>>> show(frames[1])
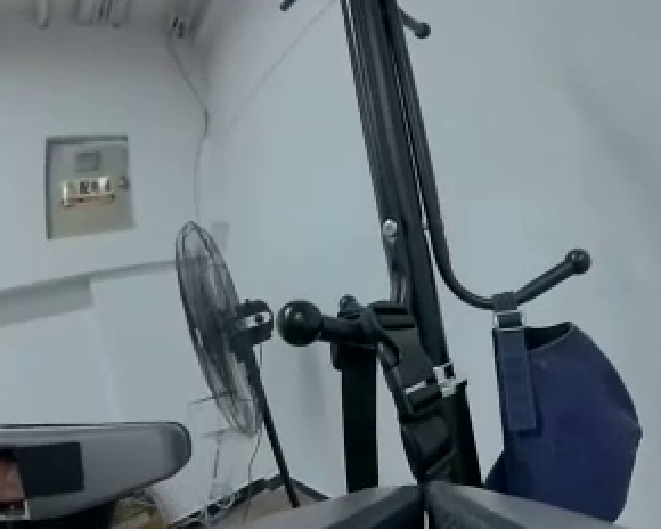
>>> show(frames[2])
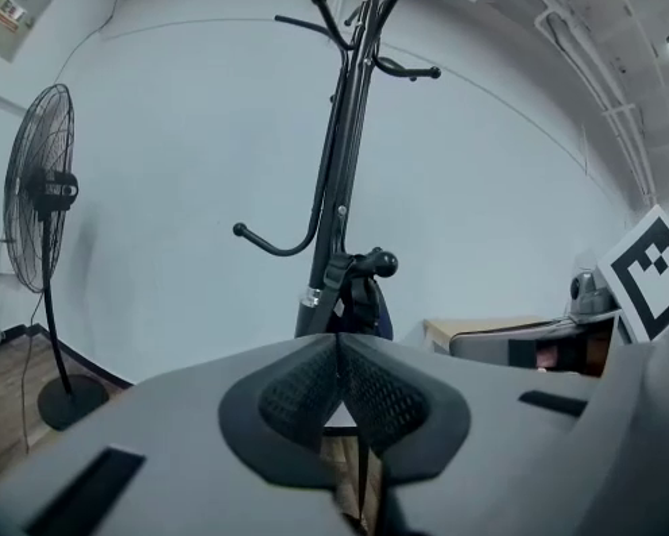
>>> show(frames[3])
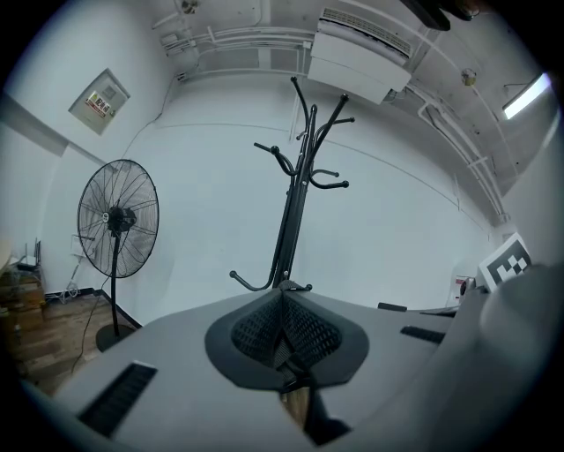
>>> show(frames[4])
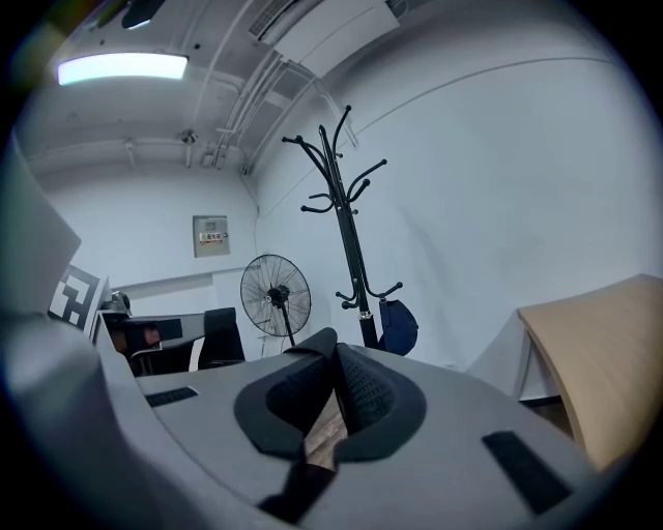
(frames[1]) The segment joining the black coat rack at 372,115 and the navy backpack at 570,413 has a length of 275 mm.
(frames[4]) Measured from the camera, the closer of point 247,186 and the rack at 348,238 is the rack at 348,238.
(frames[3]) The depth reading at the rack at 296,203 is 375 mm.
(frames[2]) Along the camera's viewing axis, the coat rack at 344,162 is 259 mm out.
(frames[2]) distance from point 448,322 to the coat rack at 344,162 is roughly 1013 mm
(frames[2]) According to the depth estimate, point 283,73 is 709 mm from the camera.
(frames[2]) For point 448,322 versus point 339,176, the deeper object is point 448,322.
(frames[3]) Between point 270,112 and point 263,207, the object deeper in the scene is point 270,112.
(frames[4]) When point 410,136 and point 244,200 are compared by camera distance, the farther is point 244,200.
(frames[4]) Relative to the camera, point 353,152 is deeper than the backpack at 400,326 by 669 mm.
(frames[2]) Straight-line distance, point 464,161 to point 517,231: 608 mm.
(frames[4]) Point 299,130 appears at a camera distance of 1581 mm.
